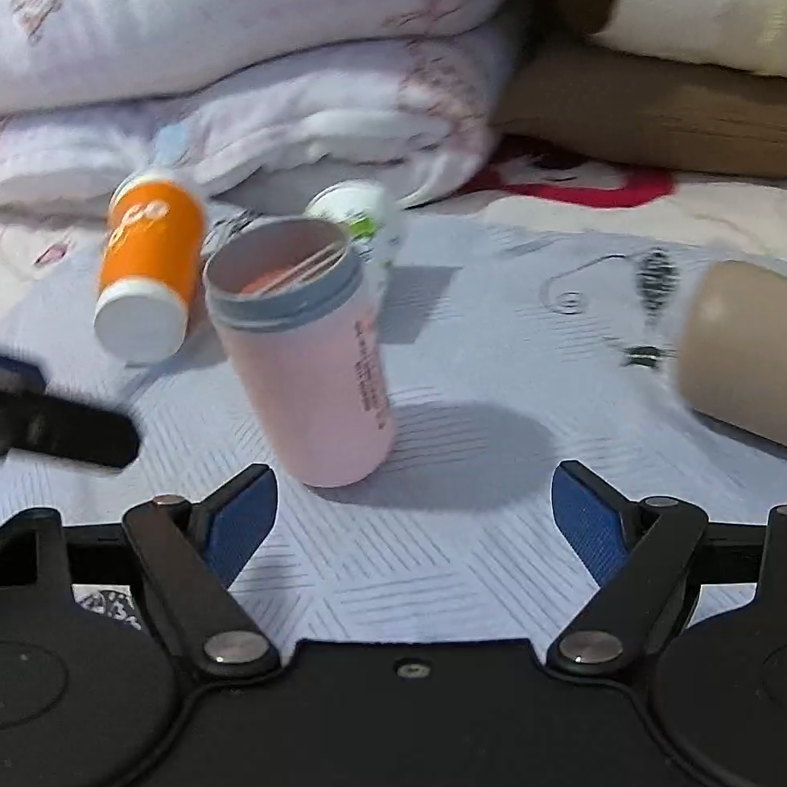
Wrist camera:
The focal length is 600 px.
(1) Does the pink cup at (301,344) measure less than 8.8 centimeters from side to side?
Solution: Yes
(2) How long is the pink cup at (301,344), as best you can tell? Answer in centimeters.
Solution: Around 11.6 centimeters long.
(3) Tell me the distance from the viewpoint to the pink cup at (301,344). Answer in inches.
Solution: About 8.1 inches.
